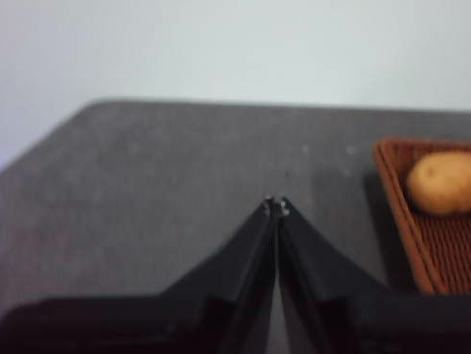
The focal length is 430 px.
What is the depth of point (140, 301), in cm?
5.7
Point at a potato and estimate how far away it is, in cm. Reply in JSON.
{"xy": [451, 181], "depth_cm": 42.3}
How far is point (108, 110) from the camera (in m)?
0.724
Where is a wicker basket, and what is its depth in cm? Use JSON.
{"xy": [453, 250], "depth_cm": 40.0}
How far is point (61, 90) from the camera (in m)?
0.762
